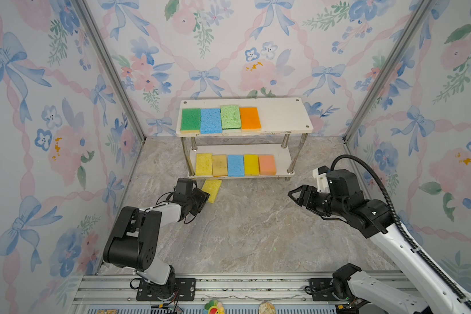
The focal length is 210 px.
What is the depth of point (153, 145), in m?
1.20
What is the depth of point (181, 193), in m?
0.76
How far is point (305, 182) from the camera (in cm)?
104.9
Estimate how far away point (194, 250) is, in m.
0.84
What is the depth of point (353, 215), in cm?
50.5
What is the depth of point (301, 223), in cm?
91.6
